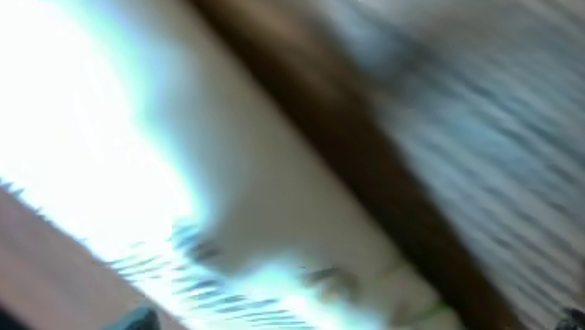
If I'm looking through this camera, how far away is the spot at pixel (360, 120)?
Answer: ~102 millimeters
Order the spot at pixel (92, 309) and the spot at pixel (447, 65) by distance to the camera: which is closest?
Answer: the spot at pixel (447, 65)
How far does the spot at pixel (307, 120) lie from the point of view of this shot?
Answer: ~110 millimeters
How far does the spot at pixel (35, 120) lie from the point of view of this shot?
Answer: ~106 millimeters
